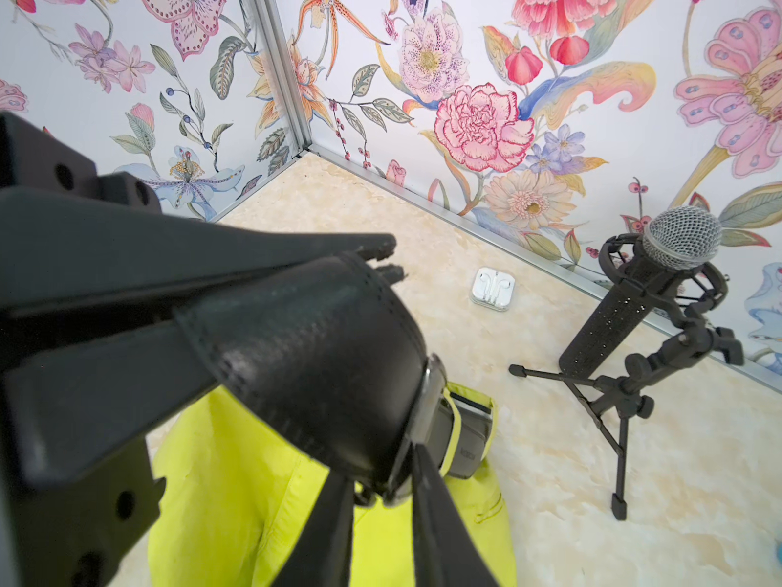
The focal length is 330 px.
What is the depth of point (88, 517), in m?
0.062
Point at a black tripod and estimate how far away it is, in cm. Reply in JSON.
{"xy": [684, 349], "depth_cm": 25.4}
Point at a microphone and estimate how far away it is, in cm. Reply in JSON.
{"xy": [678, 243], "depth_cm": 27.2}
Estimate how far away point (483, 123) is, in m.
0.475
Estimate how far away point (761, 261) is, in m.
0.369
